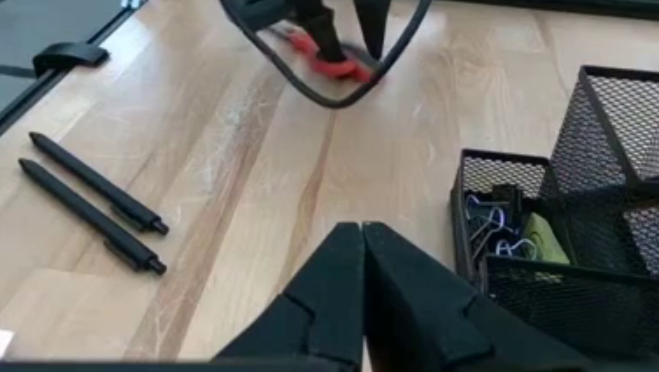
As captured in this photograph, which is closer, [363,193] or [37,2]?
[363,193]

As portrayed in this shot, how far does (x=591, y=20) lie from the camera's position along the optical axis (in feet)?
2.033

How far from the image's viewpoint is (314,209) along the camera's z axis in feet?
1.165

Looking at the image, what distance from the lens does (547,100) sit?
478 mm

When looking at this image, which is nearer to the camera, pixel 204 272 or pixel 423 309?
pixel 423 309

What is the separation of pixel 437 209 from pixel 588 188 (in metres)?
0.099

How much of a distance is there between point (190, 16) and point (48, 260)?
33.8cm

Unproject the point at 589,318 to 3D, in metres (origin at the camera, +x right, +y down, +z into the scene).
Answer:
(0.120, 0.061, 0.272)

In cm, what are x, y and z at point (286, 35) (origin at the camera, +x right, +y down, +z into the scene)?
(-4.2, -14.4, 53.5)

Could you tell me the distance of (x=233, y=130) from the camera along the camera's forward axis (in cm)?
41.6

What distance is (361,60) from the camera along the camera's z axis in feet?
1.581

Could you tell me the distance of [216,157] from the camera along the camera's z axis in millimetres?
390

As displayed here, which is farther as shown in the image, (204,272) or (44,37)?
(44,37)

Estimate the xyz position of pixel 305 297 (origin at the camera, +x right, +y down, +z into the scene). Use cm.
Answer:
(-0.3, 1.4, 7.4)

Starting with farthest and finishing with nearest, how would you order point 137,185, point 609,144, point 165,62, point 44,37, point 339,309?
point 44,37
point 165,62
point 137,185
point 609,144
point 339,309

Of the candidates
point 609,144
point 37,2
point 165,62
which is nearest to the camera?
point 609,144

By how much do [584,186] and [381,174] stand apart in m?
0.135

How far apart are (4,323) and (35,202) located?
90 mm

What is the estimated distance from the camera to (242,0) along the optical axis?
415 millimetres

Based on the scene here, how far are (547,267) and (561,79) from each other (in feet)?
0.987

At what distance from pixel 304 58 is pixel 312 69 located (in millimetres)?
21

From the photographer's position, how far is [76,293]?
0.292 meters

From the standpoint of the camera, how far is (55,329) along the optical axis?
27.5cm
